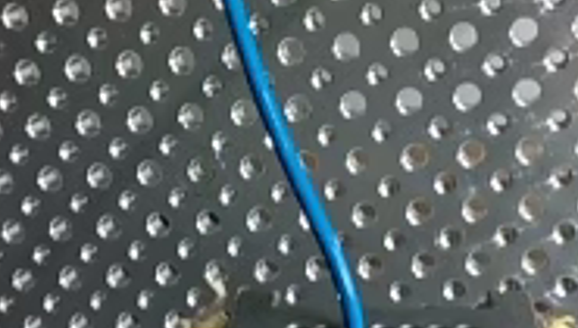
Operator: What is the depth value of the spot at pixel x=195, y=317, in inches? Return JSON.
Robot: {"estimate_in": 14.4}
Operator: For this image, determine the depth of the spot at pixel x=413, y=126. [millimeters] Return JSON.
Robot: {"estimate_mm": 326}
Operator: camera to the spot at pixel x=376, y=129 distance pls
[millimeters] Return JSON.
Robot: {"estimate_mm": 331}
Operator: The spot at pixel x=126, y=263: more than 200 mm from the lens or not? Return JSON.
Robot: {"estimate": true}
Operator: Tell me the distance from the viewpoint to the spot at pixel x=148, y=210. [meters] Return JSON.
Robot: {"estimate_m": 0.360}
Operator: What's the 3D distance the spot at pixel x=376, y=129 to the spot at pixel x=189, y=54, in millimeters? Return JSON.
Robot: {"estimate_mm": 73}
